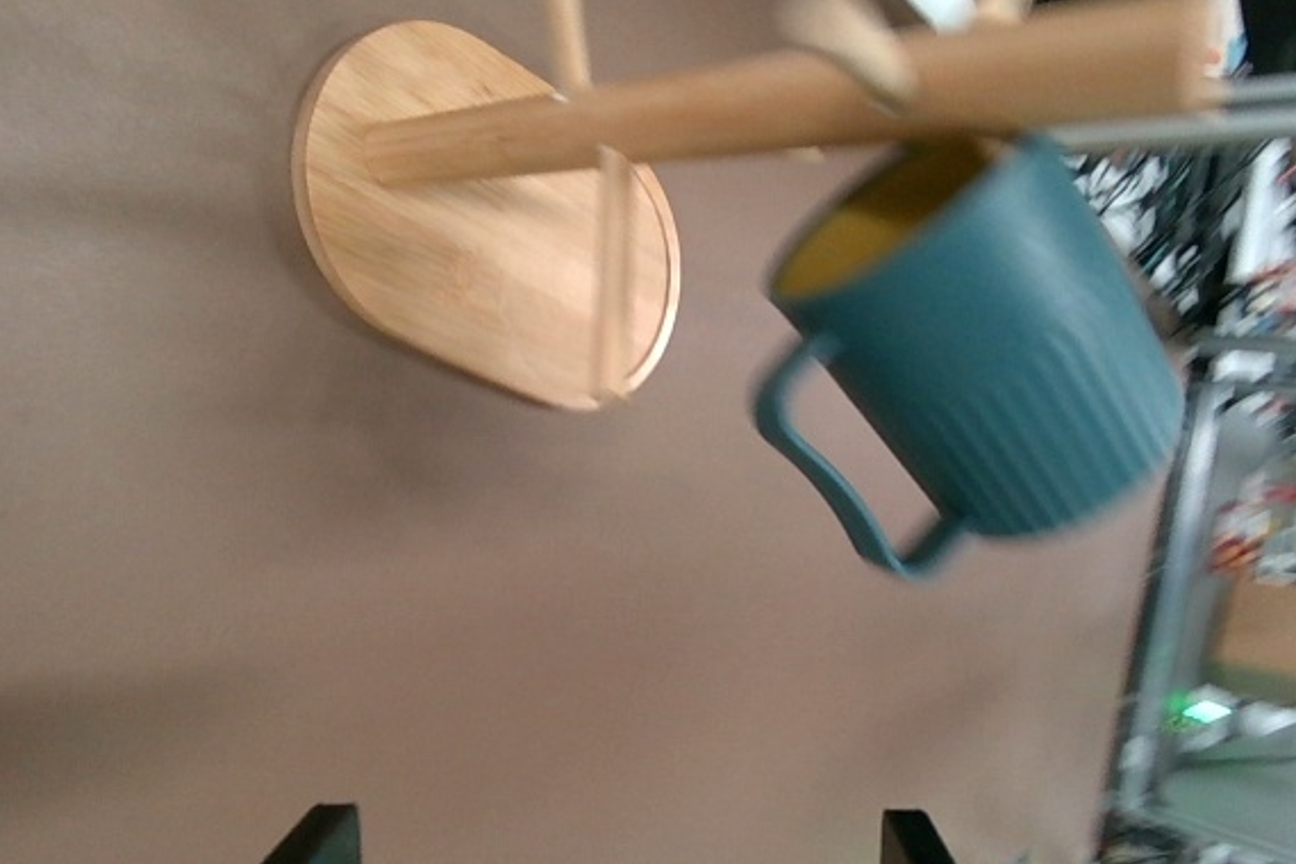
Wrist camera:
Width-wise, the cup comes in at 9.7 cm.
